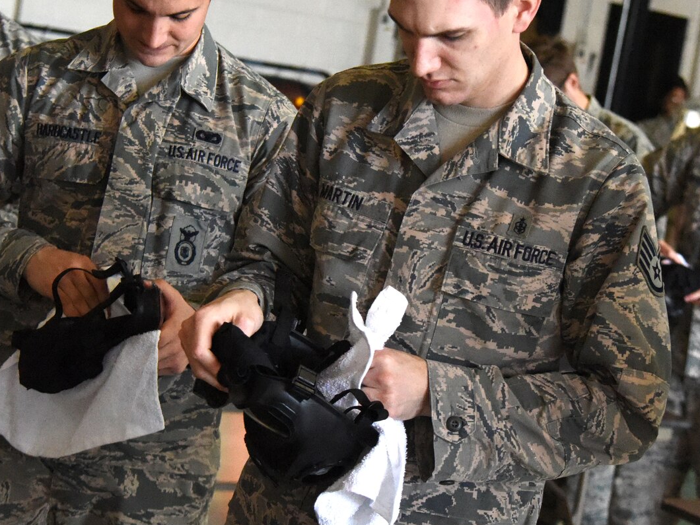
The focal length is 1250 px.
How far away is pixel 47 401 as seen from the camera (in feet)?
6.52

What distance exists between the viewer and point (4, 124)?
86.5 inches

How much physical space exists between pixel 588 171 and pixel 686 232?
261 cm

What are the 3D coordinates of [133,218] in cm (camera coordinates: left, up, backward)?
(37, 7, -215)

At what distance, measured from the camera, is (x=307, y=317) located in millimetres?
1797

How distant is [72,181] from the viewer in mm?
2165

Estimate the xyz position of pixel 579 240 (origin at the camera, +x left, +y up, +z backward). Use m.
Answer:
(-0.29, 0.03, -1.63)

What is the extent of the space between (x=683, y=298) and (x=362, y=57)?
7.16 metres

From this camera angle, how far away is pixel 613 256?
162 cm

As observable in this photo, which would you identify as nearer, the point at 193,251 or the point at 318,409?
the point at 318,409

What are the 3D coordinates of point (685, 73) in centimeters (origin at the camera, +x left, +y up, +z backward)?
(-331, 188, -1265)

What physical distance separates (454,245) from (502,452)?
28 centimetres

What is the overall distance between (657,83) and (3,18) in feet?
34.2

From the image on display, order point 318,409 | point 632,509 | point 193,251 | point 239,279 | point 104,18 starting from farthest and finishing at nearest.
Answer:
point 104,18 → point 632,509 → point 193,251 → point 239,279 → point 318,409

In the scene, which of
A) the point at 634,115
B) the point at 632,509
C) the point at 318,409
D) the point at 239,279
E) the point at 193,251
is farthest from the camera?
the point at 634,115

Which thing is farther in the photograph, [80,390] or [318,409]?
[80,390]

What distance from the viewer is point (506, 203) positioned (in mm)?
1663

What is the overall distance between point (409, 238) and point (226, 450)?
3.86m

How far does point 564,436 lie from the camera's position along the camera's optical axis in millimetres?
1580

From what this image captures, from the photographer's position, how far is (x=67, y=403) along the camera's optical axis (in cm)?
197

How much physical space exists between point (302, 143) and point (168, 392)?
1.83 ft

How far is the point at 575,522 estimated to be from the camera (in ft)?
12.4

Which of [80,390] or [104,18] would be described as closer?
[80,390]
